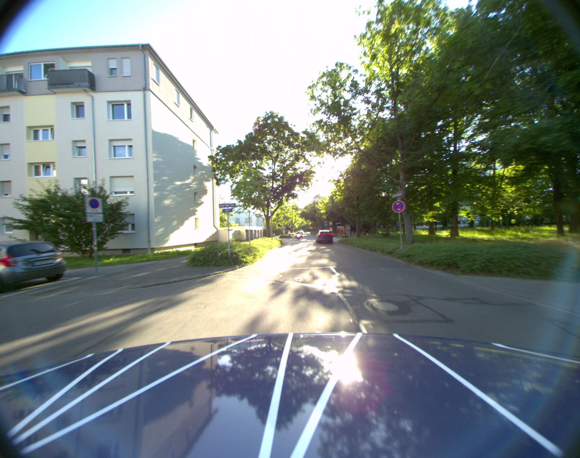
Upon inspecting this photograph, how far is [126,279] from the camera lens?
7.85m

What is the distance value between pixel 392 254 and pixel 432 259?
319cm

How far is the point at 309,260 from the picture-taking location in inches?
453

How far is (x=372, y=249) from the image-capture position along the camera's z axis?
537 inches

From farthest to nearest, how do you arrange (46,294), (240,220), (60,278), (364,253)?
1. (240,220)
2. (364,253)
3. (60,278)
4. (46,294)

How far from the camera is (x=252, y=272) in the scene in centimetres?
857

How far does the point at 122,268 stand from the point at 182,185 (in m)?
10.4

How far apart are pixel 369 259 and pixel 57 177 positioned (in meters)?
22.4

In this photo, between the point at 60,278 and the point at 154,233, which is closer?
the point at 60,278

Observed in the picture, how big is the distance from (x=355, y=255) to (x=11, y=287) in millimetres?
14495

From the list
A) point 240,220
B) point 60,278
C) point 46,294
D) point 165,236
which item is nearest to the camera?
point 46,294

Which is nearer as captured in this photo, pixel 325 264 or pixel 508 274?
pixel 508 274

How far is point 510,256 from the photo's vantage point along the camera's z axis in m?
6.04

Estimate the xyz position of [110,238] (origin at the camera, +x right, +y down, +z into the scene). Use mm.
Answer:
(-10976, 454, 12352)

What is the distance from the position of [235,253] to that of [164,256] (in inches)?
258

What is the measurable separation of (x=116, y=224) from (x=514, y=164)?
793 inches

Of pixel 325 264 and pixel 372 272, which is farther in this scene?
pixel 325 264

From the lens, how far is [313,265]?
9957 millimetres

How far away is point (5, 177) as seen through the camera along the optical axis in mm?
15005

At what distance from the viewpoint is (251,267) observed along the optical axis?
998 cm

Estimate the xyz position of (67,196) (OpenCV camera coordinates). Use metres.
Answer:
(-13.38, -2.08, 12.22)

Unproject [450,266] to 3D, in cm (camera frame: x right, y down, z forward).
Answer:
(539, 120, 686)

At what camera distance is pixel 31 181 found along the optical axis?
49.1ft
